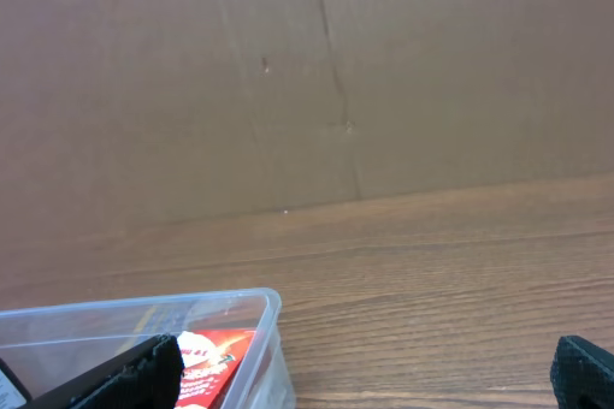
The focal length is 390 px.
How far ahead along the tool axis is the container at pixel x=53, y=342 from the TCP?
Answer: About 182 millimetres.
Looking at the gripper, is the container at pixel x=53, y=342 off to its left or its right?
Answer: It's left for the container at pixel x=53, y=342.
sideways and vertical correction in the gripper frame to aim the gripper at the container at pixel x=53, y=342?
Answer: You'd move 264 millimetres to the left and 165 millimetres down.
